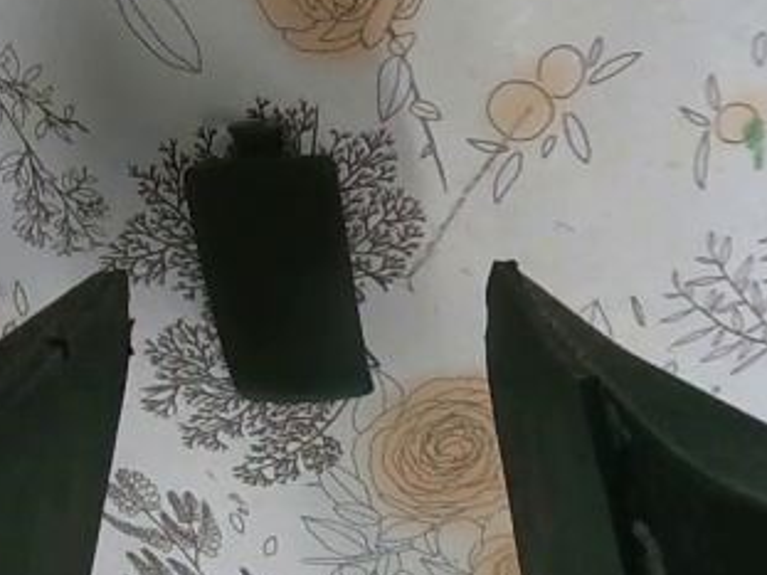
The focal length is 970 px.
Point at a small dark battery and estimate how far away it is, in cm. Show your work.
Pixel: (262, 201)
Endpoints: (206, 274), (345, 251)
Apparent span = √((345 - 206)² + (274 - 251)²) = 141 px
True span ≈ 2.5 cm
Depth = focal length × true span / apparent span = 970 × 2.5 / 141 = 17.2 cm
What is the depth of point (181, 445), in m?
0.200
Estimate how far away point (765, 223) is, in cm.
19.0
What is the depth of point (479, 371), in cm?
19.9
